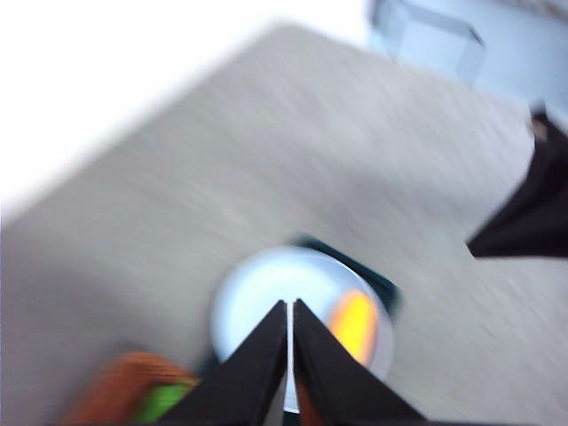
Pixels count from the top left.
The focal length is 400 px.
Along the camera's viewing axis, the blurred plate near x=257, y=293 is 54 centimeters out.
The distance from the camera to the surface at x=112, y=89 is 69 centimeters.
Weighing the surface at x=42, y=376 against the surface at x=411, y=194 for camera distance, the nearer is the surface at x=42, y=376.
